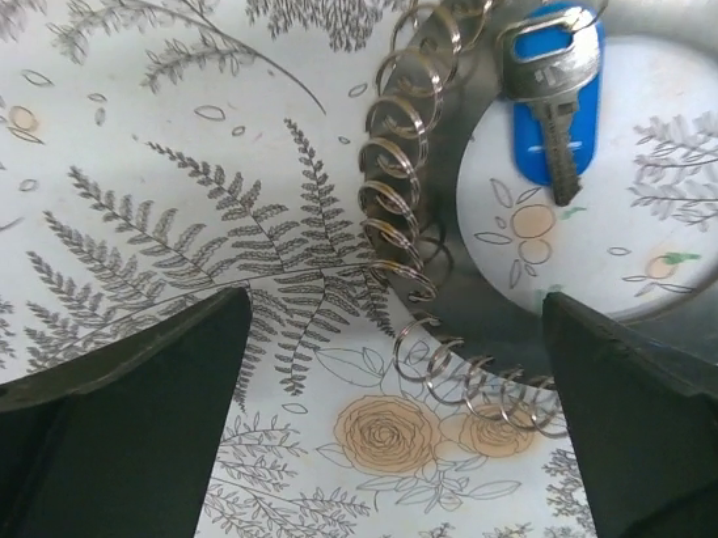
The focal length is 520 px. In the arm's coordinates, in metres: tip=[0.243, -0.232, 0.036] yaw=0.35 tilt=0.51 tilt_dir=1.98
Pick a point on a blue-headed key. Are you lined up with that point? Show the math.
Blue-headed key: at (549, 56)
Going straight down, the gripper lands at: (396, 280)
Offset right in the image ≈ 0.038 m
Offset up in the image ≈ 0.068 m
Image right, in the arm's axes = (cos(yaw), sin(yaw)) = (cos(0.35), sin(0.35)) = (0.939, 0.343)
Image up, in the arm's axes = (-sin(yaw), cos(yaw)) = (-0.343, 0.939)
Move = offset right · image right + offset up · image up = 0.038 · (0.939, 0.343) + 0.068 · (-0.343, 0.939) = (0.012, 0.077) m
Target = tip + move = (0.243, -0.232) + (0.012, 0.077) = (0.255, -0.155) m
Length of the move = √(0.012² + 0.077²) = 0.078 m
Lined up (within 0.02 m)? 0.078 ≥ 0.02, so no
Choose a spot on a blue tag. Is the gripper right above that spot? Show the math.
Blue tag: at (529, 152)
Going straight down, the gripper lands at: (396, 280)
Offset right in the image ≈ 0.037 m
Offset up in the image ≈ 0.043 m
Image right, in the arm's axes = (cos(yaw), sin(yaw)) = (cos(0.35), sin(0.35)) = (0.939, 0.343)
Image up, in the arm's axes = (-sin(yaw), cos(yaw)) = (-0.343, 0.939)
Move = offset right · image right + offset up · image up = 0.037 · (0.939, 0.343) + 0.043 · (-0.343, 0.939) = (0.020, 0.053) m
Target = tip + move = (0.243, -0.232) + (0.020, 0.053) = (0.263, -0.179) m
Length of the move = √(0.020² + 0.053²) = 0.057 m
Lined up (within 0.02 m)? 0.057 ≥ 0.02, so no
